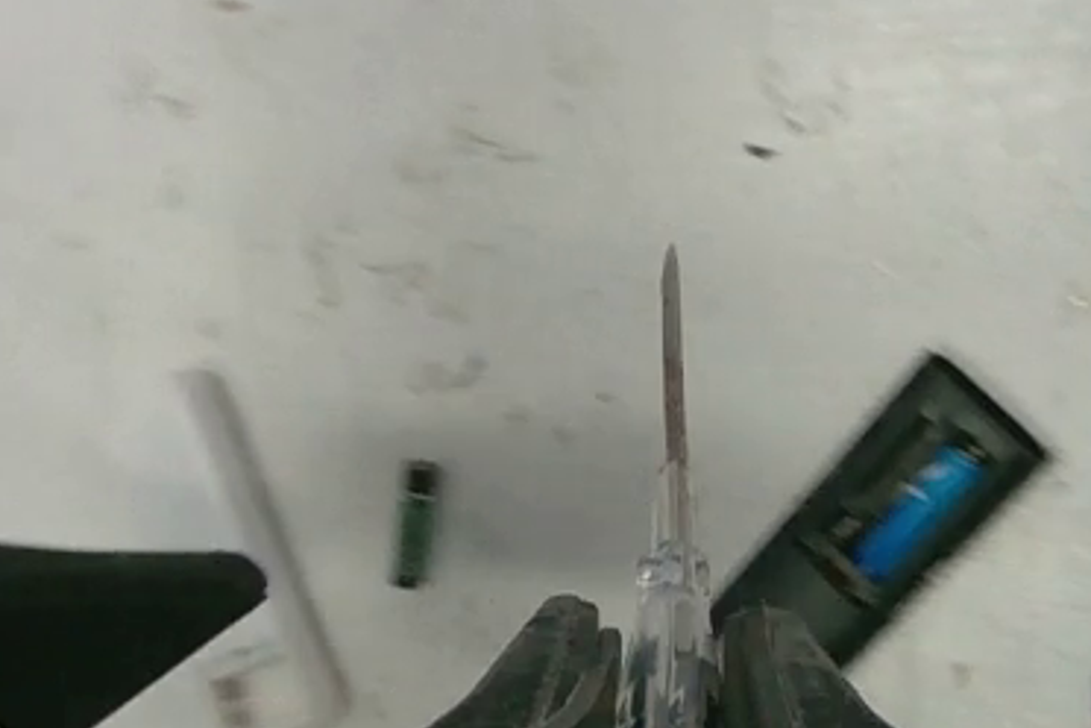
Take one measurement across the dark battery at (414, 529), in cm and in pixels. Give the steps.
Real size ≈ 4.4 cm
Edges: (406, 589), (425, 461)
Apparent size = sqrt((425 - 406)^2 + (589 - 461)^2) = 129 px
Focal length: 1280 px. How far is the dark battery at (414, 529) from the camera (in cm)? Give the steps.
Distance from the camera = focal length * real size / apparent size = 1280 * 4.4 / 129 = 43.7 cm
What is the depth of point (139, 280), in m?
0.464
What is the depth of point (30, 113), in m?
0.475
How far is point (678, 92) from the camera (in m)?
0.341
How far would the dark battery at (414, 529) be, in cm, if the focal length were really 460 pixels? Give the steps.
Distance from the camera = focal length * real size / apparent size = 460 * 4.4 / 129 = 15.7 cm
